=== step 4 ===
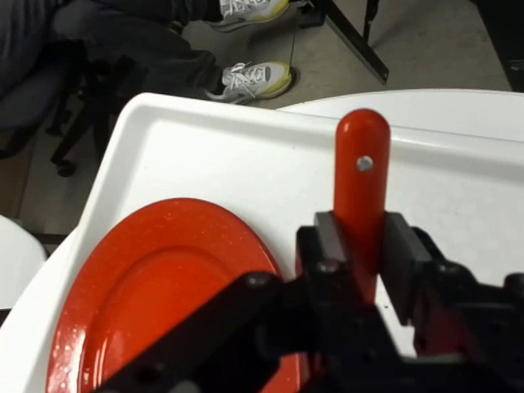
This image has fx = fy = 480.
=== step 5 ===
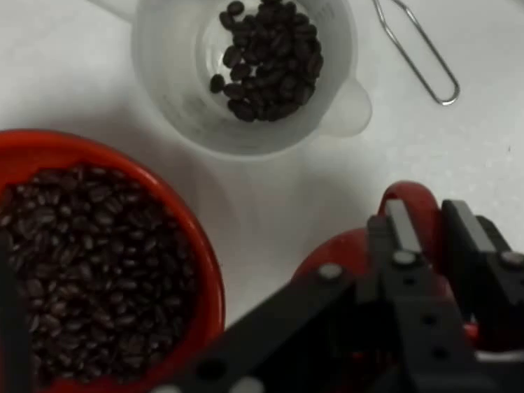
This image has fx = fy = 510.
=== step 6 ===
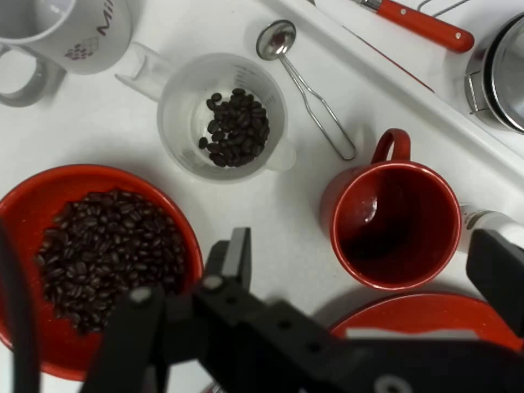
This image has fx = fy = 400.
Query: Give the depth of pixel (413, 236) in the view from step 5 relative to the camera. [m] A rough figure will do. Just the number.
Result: 0.14
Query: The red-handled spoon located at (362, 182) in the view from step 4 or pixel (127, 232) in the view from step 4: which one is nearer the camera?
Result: red-handled spoon located at (362, 182) in the view from step 4
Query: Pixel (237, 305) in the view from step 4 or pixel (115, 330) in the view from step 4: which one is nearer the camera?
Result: pixel (237, 305) in the view from step 4
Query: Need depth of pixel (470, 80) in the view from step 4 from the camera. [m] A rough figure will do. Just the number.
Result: 1.12
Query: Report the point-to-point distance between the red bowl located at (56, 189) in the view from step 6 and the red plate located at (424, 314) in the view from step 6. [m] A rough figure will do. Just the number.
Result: 0.32
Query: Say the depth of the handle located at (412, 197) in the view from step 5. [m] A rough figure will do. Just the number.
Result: 0.17
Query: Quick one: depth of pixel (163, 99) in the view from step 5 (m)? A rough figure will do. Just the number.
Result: 0.26
